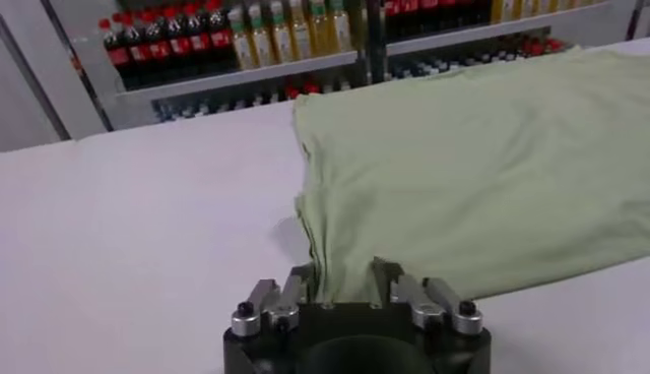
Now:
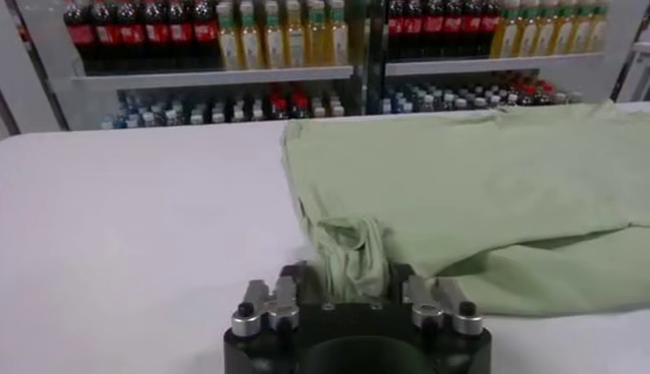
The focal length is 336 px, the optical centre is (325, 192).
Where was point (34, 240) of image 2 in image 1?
[113, 197]
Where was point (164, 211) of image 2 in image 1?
[196, 172]
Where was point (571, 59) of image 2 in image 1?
[577, 13]
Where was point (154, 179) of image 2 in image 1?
[188, 153]
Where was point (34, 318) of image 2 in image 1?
[123, 234]
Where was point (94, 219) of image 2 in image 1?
[150, 181]
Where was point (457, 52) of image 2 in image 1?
[457, 23]
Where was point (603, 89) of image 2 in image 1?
[617, 38]
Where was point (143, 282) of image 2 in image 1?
[186, 211]
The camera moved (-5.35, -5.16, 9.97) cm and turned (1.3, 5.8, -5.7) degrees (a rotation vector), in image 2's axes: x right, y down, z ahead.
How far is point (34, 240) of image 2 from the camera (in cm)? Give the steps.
Same point in image 1: (113, 197)
Lens distortion: small
Corrected for the turn = (113, 197) rotated by (-1.3, -5.8, 5.7) degrees = (62, 181)
Shift in y = 181 - 240 = -59 px
Pixels from centre = 181 - 192 = -11 px
Depth = (focal length * move down - pixels from centre * move ahead) / shift = (336 * (-5.16) - (-11) * 9.97) / (-59) = (-1733.76 - (-109.67)) / (-59) = -1624.09 / (-59) = 27.5 cm
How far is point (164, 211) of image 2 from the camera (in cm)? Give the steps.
Same point in image 1: (196, 172)
Lens distortion: small
Corrected for the turn = (196, 172) rotated by (-1.3, -5.8, 5.7) degrees = (158, 164)
Shift in y = 164 - 211 = -47 px
Pixels from centre = 164 - 192 = -28 px
Depth = (focal length * move down - pixels from centre * move ahead) / shift = (336 * (-5.16) - (-28) * 9.97) / (-47) = (-1733.76 - (-279.16)) / (-47) = -1454.6 / (-47) = 30.9 cm
